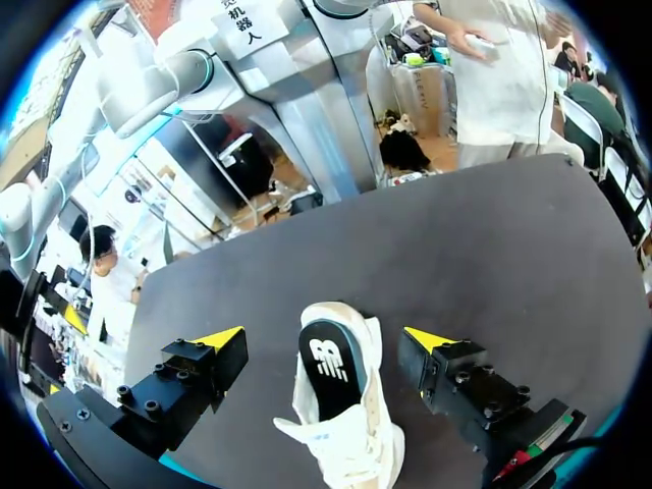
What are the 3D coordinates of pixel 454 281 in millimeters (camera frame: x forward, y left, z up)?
(281, -198, -49)

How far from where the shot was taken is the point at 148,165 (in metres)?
2.015

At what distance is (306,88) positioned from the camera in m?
0.444

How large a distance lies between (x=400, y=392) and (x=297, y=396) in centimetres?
14.3

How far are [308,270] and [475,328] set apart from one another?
0.303m

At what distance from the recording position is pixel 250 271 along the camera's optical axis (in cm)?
46.3

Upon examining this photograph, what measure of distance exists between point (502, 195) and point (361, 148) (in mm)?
511

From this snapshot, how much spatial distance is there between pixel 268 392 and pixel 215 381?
0.965ft

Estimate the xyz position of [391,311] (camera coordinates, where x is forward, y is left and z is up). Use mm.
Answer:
(300, -100, -91)

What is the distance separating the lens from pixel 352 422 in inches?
4.84

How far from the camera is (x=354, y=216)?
43.4 cm

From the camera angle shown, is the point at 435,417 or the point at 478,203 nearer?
the point at 435,417

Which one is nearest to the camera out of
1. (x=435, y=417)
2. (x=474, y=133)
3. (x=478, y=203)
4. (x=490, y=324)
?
(x=435, y=417)

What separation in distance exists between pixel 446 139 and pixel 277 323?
6.869 ft

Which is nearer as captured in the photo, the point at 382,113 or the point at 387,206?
the point at 387,206

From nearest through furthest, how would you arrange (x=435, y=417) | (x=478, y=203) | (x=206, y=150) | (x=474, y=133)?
(x=435, y=417)
(x=478, y=203)
(x=474, y=133)
(x=206, y=150)

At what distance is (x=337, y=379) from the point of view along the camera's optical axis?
0.698ft

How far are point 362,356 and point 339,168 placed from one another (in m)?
0.636

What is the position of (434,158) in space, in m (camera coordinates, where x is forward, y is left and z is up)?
(1.503, -0.913, 0.755)

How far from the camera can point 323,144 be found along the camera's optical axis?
631 mm

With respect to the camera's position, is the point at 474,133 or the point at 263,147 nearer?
the point at 474,133

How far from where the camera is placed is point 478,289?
0.845 feet

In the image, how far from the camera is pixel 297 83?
0.402 meters
